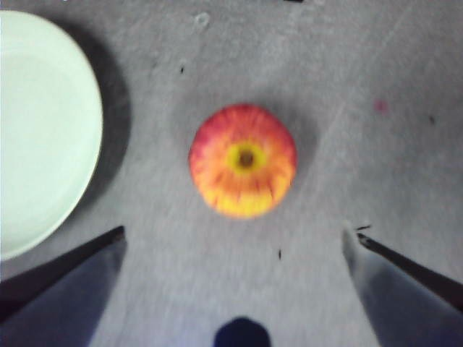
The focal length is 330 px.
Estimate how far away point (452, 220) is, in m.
0.24
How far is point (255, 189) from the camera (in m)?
0.20
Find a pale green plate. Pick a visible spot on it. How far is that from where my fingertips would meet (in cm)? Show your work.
Where the fingertips would meet: pixel (236, 235), depth ≈ 13.4 cm
Pale green plate: pixel (52, 117), depth ≈ 27.6 cm
Ahead = object depth - fingertip depth = 27.6 - 13.4 = 14.2 cm
Right of the fingertips ≈ -15.5 cm
Down from the fingertips ≈ -7.2 cm
Total distance = sqrt(ahead^2 + right^2 + down^2) = sqrt(14.2^2 + (-15.5)^2 + (-7.2)^2) = 22.2 cm
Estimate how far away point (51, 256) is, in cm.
26.6
